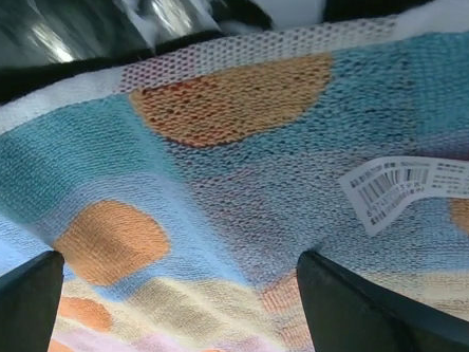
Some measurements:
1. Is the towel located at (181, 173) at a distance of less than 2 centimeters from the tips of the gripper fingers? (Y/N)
N
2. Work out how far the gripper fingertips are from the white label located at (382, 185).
2.8 inches away.
